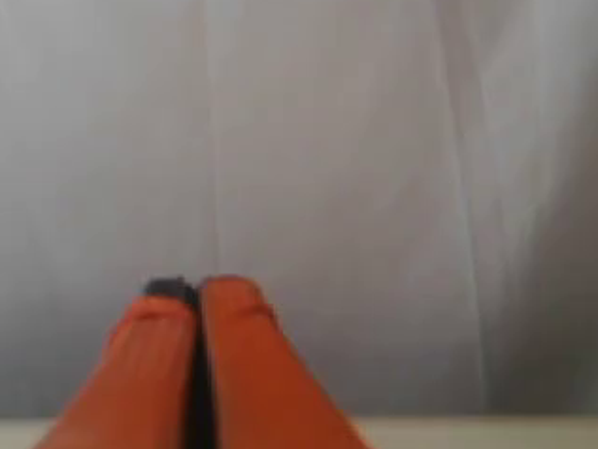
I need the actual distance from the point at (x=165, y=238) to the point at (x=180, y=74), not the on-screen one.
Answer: Around 5.9 in
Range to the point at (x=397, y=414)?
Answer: Around 35.0 in
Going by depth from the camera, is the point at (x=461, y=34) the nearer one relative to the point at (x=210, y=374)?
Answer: No
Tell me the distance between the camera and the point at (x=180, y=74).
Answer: Around 30.2 in
